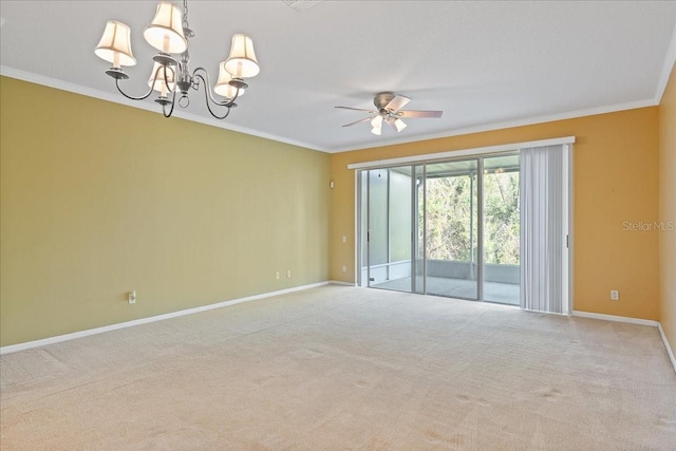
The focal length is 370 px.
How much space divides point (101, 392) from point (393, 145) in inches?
217

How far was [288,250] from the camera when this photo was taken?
666 centimetres

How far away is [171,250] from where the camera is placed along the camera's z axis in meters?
4.96

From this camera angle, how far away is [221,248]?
5.57 metres

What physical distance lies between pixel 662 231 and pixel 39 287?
6.67 metres

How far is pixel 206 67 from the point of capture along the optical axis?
3.51 metres

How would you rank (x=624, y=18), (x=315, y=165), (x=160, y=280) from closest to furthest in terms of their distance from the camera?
(x=624, y=18), (x=160, y=280), (x=315, y=165)

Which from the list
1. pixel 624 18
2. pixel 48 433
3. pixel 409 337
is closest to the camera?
pixel 48 433

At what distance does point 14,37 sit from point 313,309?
4.22 m

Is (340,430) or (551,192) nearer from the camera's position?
(340,430)

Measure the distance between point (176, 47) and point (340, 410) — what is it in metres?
2.42

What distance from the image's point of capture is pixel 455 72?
362cm

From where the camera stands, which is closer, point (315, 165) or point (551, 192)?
point (551, 192)

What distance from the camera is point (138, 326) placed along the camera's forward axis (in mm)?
4473

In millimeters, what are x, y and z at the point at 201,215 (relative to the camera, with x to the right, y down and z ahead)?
(-1949, -135, 5293)

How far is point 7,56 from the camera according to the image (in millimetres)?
3314

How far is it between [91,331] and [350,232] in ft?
14.7

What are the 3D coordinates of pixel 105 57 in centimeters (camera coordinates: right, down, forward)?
(-128, -92, 204)

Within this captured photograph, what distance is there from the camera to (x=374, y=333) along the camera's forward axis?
421cm

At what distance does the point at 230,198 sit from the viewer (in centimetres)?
568

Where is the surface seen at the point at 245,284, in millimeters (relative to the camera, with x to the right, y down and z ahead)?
(-1472, 942, 5918)

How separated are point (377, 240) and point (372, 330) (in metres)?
3.04

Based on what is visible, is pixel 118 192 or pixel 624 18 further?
pixel 118 192
